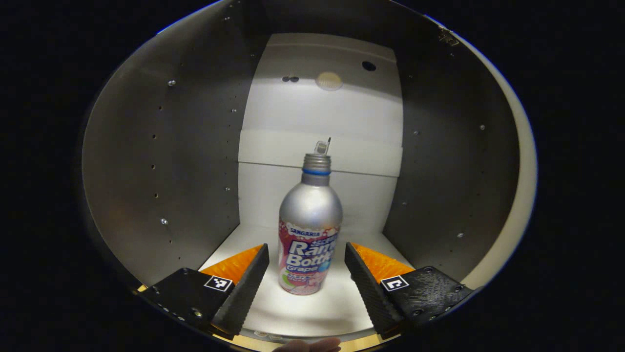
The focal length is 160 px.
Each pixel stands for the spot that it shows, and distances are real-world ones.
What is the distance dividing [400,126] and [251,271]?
36.4cm

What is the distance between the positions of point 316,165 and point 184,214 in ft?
0.545

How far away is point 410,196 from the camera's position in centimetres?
24.7

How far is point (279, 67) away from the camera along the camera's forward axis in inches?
9.96

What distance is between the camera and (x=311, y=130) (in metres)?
0.276

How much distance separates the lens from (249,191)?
0.294m

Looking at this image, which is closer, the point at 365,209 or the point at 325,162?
the point at 325,162

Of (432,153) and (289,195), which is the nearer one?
(289,195)

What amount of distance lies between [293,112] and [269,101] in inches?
2.26

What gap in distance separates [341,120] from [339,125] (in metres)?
0.014

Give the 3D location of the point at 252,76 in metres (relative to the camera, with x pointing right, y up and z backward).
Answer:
(-0.125, 0.247, -0.250)

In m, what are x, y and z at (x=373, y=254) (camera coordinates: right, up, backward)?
(0.053, -0.075, -0.112)

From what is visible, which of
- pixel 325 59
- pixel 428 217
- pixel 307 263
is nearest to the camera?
pixel 307 263

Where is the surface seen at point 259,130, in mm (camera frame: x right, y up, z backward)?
(-98, 102, -272)

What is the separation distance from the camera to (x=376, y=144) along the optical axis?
283 millimetres

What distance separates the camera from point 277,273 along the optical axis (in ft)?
0.612

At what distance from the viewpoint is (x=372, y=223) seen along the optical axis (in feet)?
1.035

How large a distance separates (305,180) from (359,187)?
0.194 metres

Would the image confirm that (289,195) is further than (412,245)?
No

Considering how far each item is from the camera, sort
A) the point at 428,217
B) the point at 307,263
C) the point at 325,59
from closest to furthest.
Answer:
the point at 307,263
the point at 428,217
the point at 325,59

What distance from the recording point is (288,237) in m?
0.121

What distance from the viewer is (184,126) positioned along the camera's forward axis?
0.394 ft

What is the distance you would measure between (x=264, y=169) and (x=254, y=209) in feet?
0.318
